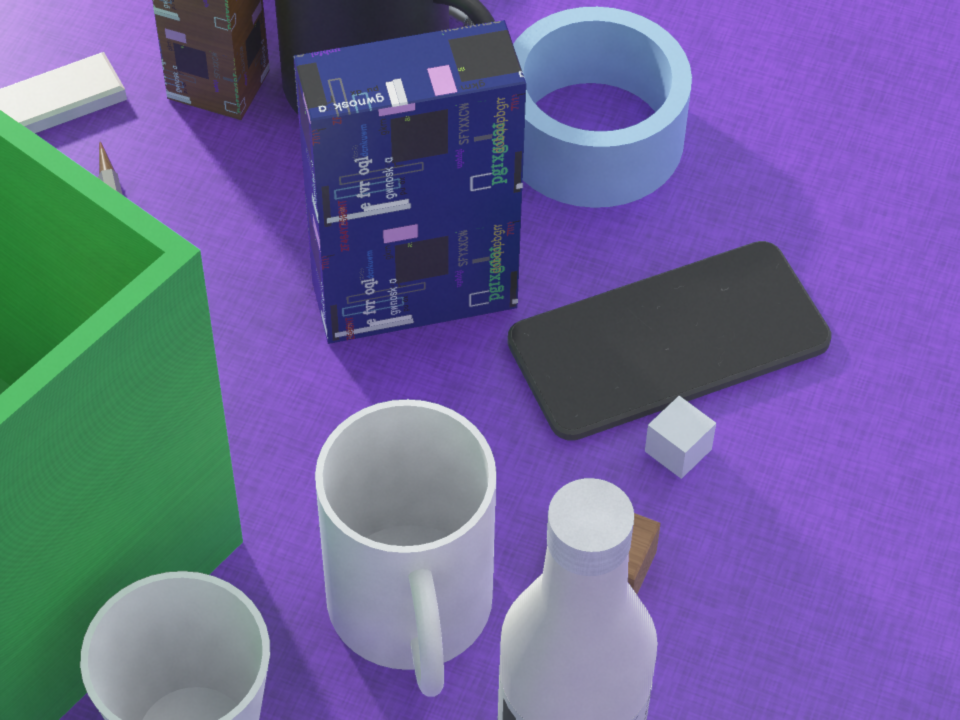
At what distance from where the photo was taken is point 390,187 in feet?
3.40

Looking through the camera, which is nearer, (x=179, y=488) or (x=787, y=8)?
(x=179, y=488)

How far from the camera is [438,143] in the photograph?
101.8cm

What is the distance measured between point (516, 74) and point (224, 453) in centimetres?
20.9

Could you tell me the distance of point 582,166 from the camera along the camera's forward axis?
1148 mm

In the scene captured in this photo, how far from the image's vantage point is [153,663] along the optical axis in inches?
38.86

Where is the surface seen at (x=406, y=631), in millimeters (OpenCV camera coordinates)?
(-32, 118, 990)

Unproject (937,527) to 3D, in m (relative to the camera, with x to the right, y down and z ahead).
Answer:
(0.214, 0.078, 1.065)

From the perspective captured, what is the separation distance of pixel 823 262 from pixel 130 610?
0.41 m

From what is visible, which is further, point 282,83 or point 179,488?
point 282,83

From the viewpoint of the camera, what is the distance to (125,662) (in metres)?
0.97

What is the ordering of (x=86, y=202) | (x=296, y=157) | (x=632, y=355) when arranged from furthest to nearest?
(x=296, y=157), (x=632, y=355), (x=86, y=202)

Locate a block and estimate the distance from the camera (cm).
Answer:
[680, 437], 106.5 cm

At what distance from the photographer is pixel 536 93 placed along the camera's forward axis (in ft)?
3.96

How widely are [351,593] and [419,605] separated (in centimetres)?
5.2

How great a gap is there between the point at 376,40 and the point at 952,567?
38.1cm

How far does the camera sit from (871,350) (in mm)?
1123

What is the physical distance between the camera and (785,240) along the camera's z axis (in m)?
1.16
